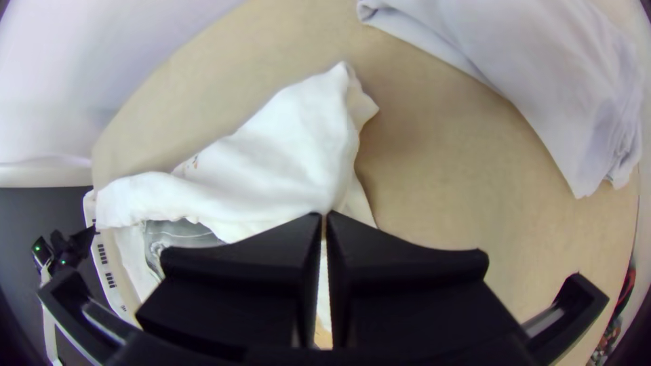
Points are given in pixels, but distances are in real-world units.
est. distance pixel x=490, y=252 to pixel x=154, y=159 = 43.2 cm
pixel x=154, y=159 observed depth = 29.0 cm
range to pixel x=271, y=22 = 21.8 cm
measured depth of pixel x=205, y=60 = 25.3 cm
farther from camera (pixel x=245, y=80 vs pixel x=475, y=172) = pixel x=245, y=80
